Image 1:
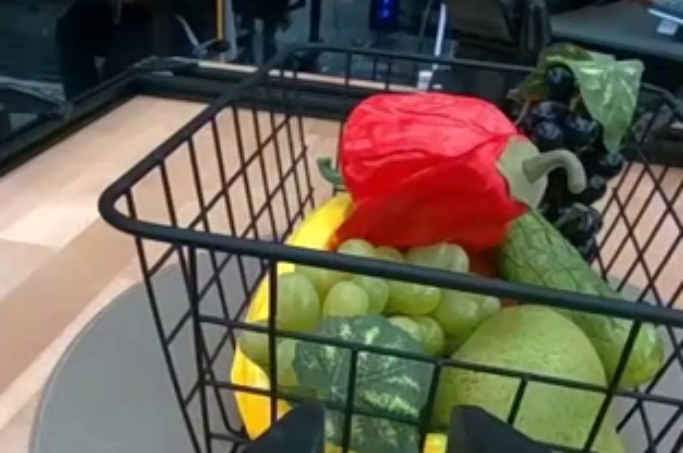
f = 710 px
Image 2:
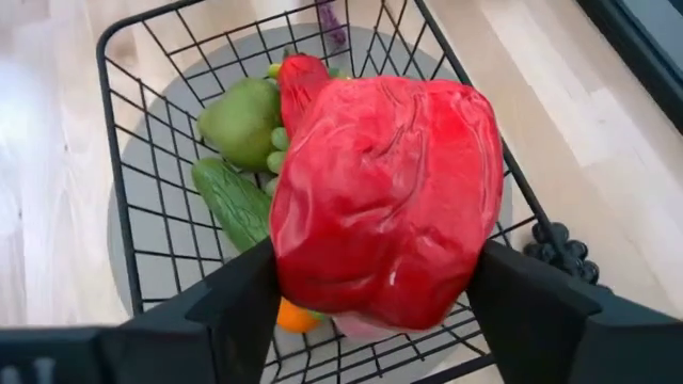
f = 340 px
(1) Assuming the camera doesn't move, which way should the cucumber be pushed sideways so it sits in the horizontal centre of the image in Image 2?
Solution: Right
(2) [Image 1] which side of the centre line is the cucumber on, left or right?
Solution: Right
